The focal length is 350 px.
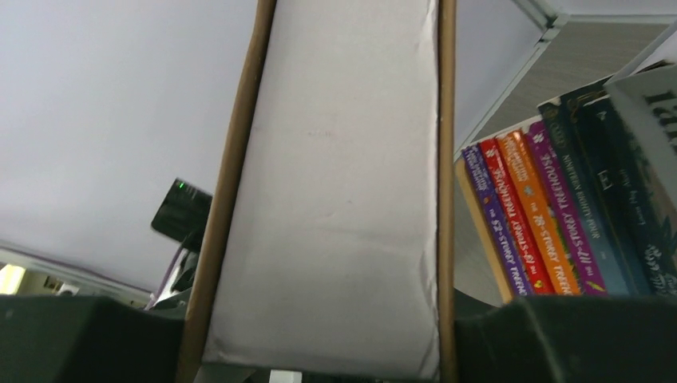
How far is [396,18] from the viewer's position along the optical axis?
0.11 meters

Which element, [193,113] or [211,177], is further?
[211,177]

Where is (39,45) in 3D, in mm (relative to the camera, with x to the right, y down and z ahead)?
(-507, -258, 588)

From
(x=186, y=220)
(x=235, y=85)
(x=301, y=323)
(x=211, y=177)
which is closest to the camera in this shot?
(x=301, y=323)

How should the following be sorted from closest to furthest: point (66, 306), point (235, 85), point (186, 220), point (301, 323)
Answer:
point (66, 306) < point (301, 323) < point (186, 220) < point (235, 85)

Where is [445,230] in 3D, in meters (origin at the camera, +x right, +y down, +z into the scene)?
(0.030, 0.010, 0.095)

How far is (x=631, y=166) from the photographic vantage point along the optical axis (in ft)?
0.76

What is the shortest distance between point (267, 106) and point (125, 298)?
0.206 ft

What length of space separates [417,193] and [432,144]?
1.6 centimetres

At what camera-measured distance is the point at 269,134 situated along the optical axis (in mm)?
102

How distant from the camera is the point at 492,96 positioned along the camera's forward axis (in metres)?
0.73

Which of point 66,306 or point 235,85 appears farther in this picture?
point 235,85

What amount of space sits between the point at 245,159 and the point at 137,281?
0.140 ft

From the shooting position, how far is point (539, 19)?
27.64 inches

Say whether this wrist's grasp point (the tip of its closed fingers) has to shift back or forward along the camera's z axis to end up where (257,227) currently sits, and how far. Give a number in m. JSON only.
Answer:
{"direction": "back", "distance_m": 0.053}

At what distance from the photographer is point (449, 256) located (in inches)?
3.67

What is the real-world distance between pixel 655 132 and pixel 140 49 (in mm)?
711

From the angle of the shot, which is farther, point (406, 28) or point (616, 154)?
point (616, 154)

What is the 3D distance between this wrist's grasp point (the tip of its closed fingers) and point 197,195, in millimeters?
316

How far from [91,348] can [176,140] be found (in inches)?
27.52

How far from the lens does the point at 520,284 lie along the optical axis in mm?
87

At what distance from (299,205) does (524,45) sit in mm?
832

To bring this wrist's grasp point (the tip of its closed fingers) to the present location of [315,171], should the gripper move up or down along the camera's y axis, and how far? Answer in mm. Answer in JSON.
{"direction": "up", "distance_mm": 25}

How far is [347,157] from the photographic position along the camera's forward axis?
10.1cm

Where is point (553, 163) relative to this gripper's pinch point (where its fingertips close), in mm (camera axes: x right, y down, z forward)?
(174, -44, 117)

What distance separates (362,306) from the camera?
9.1 cm

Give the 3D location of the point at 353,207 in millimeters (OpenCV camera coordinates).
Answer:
(5, 3, 97)
